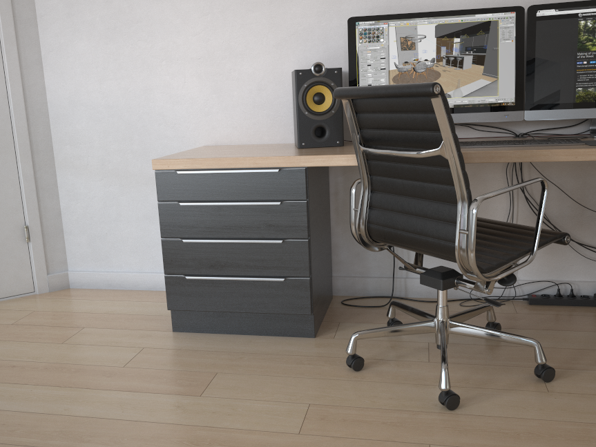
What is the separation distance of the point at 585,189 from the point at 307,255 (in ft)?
4.21

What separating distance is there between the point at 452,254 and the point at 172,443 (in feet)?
3.32

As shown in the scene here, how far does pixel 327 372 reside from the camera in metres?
2.19

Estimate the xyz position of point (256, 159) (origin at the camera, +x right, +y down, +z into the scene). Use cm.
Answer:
(-16, -24, 235)

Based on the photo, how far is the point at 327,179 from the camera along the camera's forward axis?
2811mm

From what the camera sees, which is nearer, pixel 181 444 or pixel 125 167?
pixel 181 444

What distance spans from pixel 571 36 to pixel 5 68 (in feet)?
8.48

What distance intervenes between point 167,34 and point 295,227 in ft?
4.05

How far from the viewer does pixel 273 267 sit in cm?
243

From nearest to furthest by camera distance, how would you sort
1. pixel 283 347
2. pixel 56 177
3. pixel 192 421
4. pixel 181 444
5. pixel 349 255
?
pixel 181 444
pixel 192 421
pixel 283 347
pixel 349 255
pixel 56 177

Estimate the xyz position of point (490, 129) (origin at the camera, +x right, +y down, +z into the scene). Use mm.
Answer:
(850, -414, 2724)

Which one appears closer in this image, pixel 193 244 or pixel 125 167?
pixel 193 244

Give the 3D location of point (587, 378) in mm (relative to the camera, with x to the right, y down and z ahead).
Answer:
(968, 520, 2073)

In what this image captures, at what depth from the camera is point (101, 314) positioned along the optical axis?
2887mm

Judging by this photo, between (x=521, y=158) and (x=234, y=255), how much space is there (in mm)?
1132

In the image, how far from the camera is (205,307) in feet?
8.29

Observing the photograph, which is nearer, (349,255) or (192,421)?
(192,421)

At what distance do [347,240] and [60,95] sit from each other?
1.63m

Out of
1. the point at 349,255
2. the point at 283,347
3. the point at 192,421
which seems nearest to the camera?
the point at 192,421

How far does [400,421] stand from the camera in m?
1.85

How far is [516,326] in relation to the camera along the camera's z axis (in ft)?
8.34

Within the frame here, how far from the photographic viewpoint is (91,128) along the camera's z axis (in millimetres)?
3102

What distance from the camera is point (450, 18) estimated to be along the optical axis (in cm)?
254
